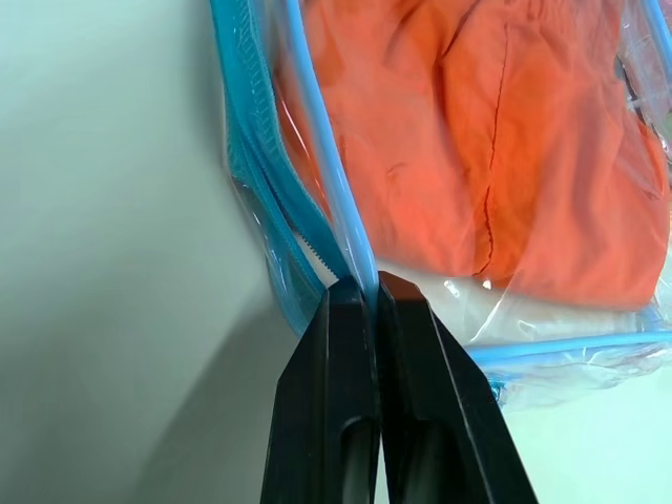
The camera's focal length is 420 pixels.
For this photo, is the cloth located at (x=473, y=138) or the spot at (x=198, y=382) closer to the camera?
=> The spot at (x=198, y=382)
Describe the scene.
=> A black gripper is at the blue-piped edge of a clear plastic bag with a teal zipper. Inside the bag is a folded orange fabric item with a visible seam. The bag rests on a plain, pale surface.
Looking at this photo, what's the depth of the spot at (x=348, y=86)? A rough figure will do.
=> 11 cm
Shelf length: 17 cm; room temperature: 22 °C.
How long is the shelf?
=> The shelf is 17 cm long.
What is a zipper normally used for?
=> It is used to open and close things like bags or clothing.
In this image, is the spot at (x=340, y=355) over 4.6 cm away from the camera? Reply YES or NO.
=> YES
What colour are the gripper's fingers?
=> Black
